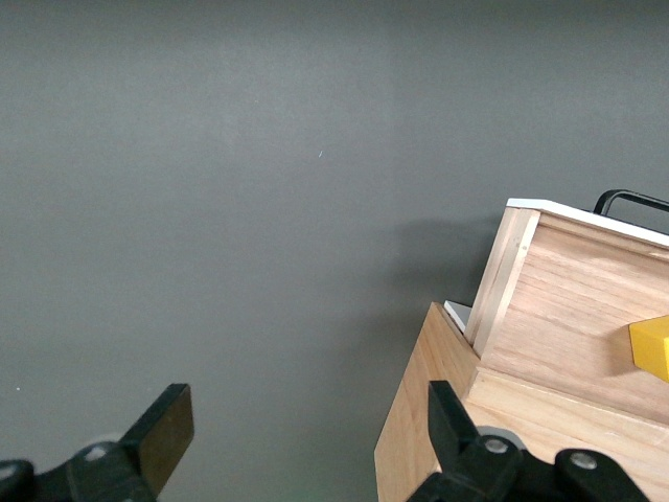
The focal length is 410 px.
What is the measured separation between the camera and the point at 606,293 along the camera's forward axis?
17.18 inches

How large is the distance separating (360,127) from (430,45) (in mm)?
131

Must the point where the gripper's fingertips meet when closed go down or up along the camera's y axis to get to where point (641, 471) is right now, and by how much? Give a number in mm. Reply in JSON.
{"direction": "down", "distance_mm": 142}

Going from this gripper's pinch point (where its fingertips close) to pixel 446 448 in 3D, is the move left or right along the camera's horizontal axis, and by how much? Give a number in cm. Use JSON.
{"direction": "right", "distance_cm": 4.4}

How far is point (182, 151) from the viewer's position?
53.8 centimetres

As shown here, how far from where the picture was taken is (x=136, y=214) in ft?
1.831

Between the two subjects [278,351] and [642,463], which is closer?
[642,463]

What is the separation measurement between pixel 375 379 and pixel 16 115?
2.007 ft

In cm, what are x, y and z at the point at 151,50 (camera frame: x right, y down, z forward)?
(-23.9, -26.2, 51.4)

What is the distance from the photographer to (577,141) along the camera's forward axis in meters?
0.523

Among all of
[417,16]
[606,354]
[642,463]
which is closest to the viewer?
[642,463]

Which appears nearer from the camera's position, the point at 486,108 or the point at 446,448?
the point at 446,448

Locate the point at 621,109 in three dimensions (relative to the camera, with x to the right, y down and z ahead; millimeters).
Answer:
(363, -187, 513)

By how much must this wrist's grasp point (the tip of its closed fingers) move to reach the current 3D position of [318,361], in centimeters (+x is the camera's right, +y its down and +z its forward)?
(-1.8, 9.3, 43.2)

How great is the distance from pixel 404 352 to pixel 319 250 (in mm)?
194

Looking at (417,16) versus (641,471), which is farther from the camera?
(417,16)

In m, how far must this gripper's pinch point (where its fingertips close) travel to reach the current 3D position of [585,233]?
0.351

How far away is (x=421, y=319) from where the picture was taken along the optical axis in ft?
1.897

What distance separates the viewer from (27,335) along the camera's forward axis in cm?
60.1

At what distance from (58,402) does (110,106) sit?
455 millimetres

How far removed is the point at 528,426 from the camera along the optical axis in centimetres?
37.5

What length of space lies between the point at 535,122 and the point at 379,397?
438 mm

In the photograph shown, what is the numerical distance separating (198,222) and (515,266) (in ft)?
1.330

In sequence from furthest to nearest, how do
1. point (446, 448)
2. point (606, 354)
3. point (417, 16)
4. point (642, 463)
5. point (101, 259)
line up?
point (101, 259) → point (417, 16) → point (606, 354) → point (642, 463) → point (446, 448)

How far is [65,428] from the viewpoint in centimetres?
63.3

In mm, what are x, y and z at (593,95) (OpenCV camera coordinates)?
(325, -203, 511)

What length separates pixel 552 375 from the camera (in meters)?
0.454
